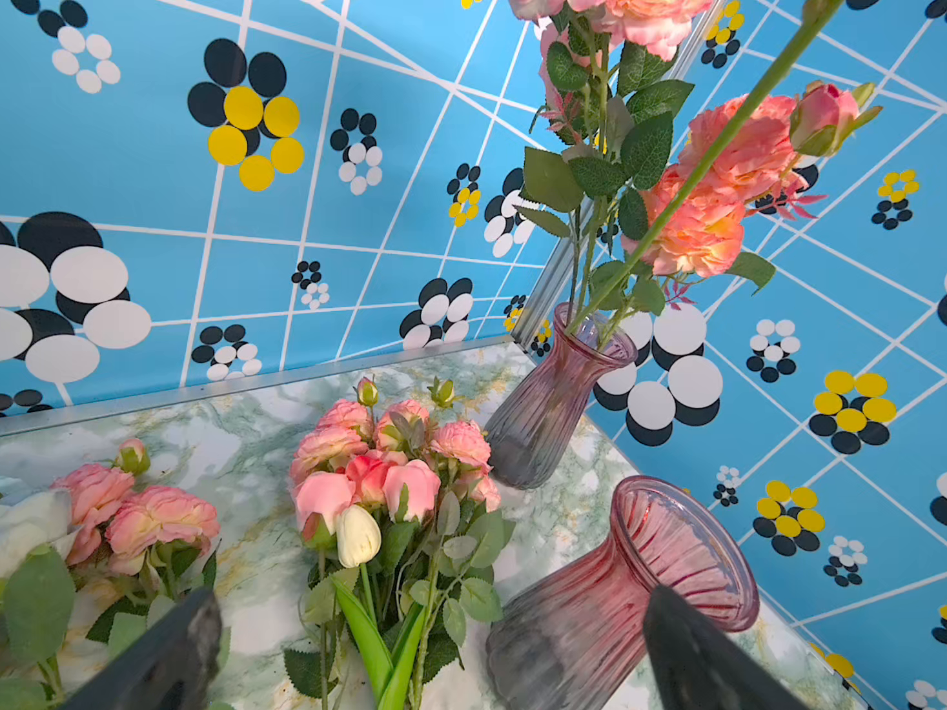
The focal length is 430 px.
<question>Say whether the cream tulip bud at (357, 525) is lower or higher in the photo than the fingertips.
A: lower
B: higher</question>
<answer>B</answer>
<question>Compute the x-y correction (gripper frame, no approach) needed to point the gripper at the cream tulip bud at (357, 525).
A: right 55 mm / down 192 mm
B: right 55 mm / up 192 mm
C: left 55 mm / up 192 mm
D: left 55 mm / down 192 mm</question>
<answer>D</answer>
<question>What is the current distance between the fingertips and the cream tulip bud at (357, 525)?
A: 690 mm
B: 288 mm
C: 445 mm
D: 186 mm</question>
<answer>B</answer>
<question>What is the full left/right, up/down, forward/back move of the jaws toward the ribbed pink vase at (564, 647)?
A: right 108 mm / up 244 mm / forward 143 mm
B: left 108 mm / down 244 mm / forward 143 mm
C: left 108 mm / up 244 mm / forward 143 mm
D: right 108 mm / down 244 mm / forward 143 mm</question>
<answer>D</answer>
